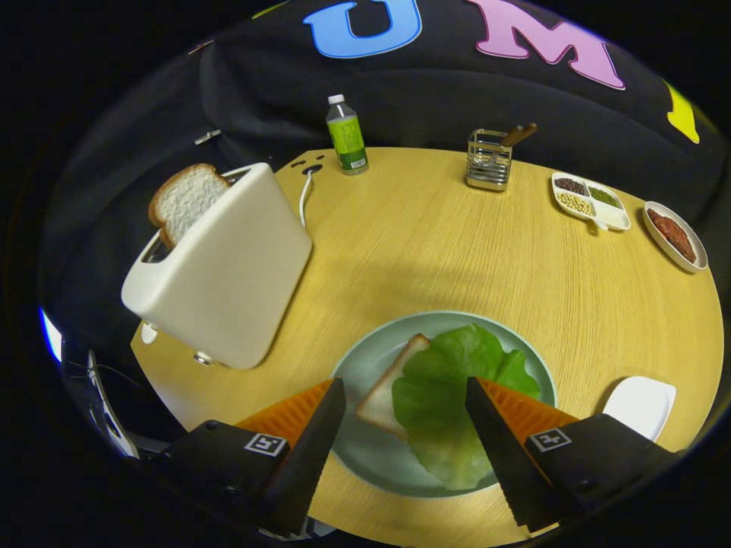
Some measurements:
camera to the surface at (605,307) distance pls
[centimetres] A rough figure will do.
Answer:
Approximately 19 centimetres.
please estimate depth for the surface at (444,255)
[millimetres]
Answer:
It's roughly 310 millimetres from the lens.
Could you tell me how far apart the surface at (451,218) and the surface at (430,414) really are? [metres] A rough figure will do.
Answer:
It comes to 0.31 metres.
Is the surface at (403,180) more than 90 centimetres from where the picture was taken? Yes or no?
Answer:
No
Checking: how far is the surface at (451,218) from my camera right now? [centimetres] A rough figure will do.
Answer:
The depth is 36 centimetres.
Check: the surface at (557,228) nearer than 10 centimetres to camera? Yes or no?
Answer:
No
